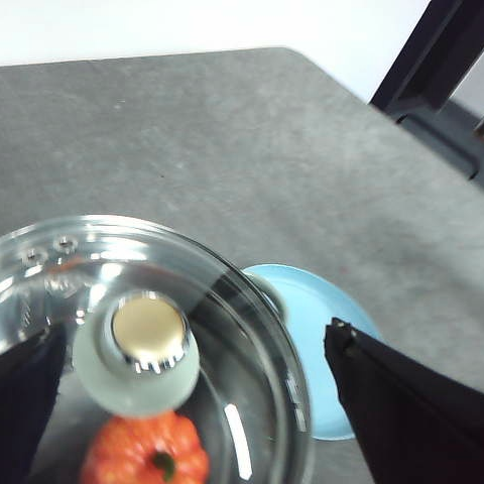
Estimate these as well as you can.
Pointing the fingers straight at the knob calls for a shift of 2.8 cm to the left and 5.8 cm down.
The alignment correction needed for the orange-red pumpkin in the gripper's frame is 3.2 cm to the left and 15.0 cm down.
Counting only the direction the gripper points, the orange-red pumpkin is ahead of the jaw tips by 10.5 cm.
